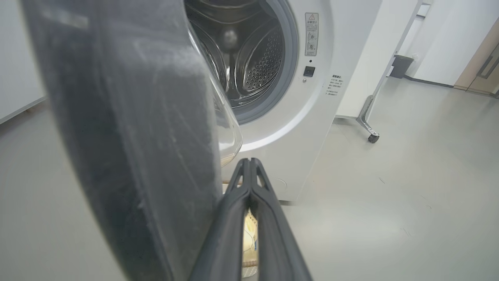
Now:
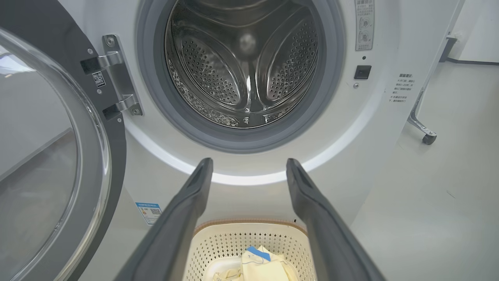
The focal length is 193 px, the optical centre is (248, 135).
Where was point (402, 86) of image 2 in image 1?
[334, 84]
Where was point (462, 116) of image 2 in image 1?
[405, 124]
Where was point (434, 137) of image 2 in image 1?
[377, 137]
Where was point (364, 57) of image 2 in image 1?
[310, 61]
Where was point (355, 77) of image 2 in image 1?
[304, 74]
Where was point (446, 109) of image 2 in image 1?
[394, 117]
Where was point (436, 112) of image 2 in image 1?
[385, 119]
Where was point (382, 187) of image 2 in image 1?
[330, 171]
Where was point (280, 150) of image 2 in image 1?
[248, 126]
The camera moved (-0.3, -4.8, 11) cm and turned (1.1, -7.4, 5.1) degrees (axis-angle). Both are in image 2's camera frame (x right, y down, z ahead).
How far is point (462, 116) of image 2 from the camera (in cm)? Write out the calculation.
Same point in image 1: (405, 124)
Lens distortion: too large to triangulate
Depth by eye ≈ 115.8 cm
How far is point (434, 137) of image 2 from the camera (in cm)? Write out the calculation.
Same point in image 1: (377, 137)
Lens distortion: too large to triangulate
Depth by eye ≈ 90.1 cm
